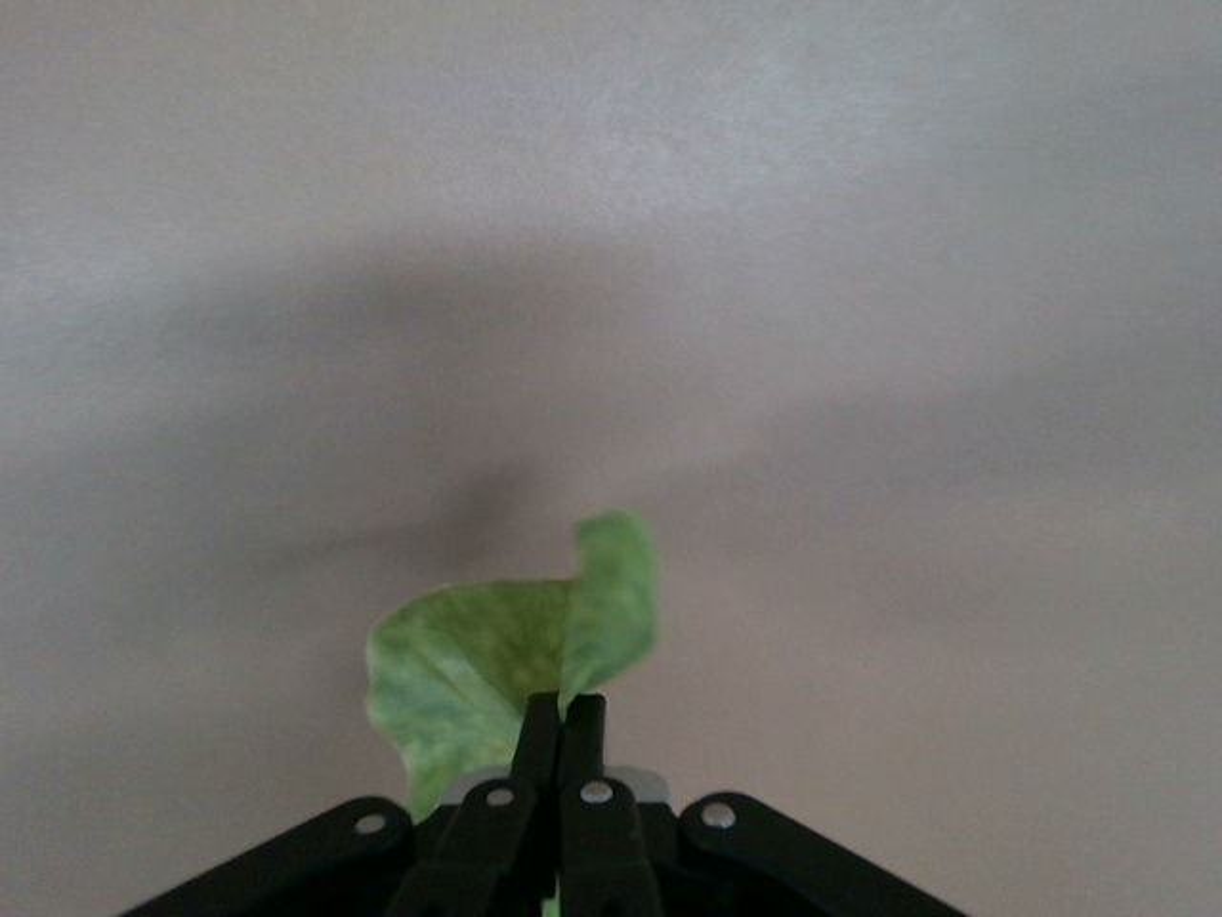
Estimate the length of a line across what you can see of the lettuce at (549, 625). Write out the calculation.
Actual span ~ 7.8 cm
Edges: (379, 733), (652, 560)
Span in the image = sqrt((652 - 379)**2 + (733 - 560)**2) = 323 px
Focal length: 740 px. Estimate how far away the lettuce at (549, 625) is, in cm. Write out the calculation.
Depth = focal length * actual span / span in the image = 740 * 7.8 / 323 = 17.9 cm
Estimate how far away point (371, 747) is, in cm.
31.6
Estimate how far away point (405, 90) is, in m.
0.24
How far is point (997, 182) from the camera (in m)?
0.25
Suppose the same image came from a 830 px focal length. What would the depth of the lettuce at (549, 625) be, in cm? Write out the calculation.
Depth = focal length * actual span / span in the image = 830 * 7.8 / 323 = 20.0 cm
